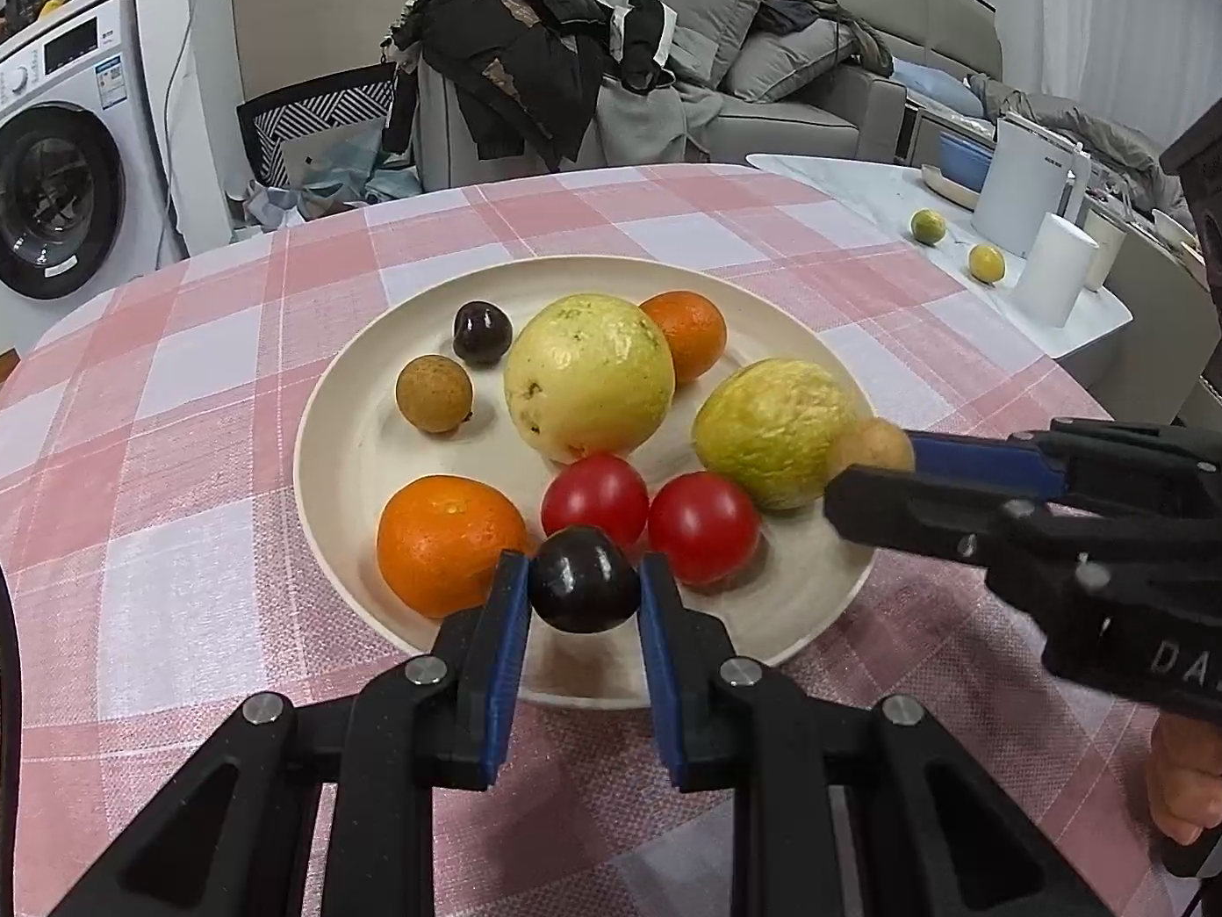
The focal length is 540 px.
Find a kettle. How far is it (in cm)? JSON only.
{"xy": [1015, 207], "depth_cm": 59.6}
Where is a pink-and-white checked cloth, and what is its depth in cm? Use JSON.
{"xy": [132, 461], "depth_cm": 17.7}
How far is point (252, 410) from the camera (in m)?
0.203
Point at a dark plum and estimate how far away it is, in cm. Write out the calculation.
Location: (483, 330)
Endpoints: (482, 301), (482, 366)
Size in pixels = 366 - 301 = 65 px
Physical size ~ 2.6 cm
Depth = focal length * physical size / size in pixels = 540 * 2.6 / 65 = 21.6 cm
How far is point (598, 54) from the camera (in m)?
0.933
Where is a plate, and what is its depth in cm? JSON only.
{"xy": [356, 450], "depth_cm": 17.6}
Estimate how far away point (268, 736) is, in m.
0.060
